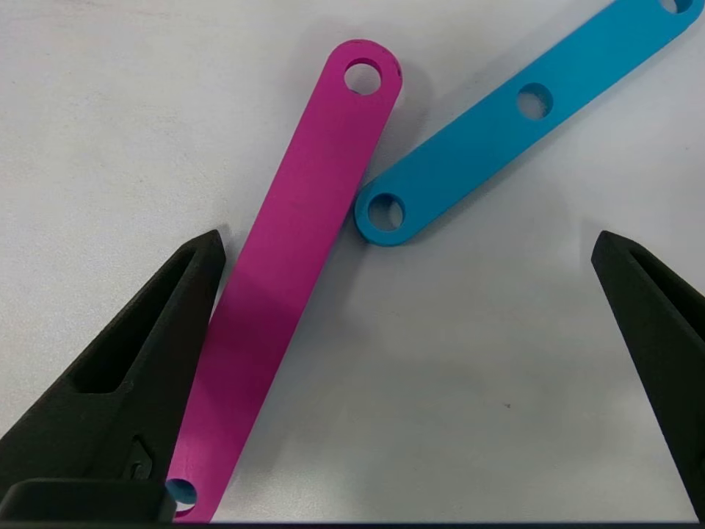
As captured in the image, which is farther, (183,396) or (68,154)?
(68,154)

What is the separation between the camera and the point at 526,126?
0.128 m

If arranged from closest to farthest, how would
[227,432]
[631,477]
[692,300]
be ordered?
[692,300]
[227,432]
[631,477]

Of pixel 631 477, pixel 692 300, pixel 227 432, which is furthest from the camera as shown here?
pixel 631 477

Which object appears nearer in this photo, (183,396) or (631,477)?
(183,396)

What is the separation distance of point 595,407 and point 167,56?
0.517ft

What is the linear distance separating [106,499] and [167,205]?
0.087m

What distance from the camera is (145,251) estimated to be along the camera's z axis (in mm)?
132

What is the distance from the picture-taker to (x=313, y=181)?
118mm

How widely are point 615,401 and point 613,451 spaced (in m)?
0.015

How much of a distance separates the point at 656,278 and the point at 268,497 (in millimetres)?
113

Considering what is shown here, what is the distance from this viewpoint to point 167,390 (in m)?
0.092

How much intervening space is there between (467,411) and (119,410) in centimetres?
9.3

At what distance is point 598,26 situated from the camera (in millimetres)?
131

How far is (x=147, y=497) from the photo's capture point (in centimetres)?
6.2

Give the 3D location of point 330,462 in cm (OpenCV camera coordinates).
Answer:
(-0.6, 5.5, 13.3)

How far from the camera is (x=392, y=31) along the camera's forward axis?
0.138m

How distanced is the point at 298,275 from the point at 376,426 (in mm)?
50

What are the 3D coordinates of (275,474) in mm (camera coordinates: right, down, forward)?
(-21, 58, 132)

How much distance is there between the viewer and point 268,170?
5.30 inches

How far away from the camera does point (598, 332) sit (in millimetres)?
136

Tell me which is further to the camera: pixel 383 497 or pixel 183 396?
pixel 383 497

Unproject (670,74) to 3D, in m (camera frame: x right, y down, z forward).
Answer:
(0.097, -0.058, 0.141)
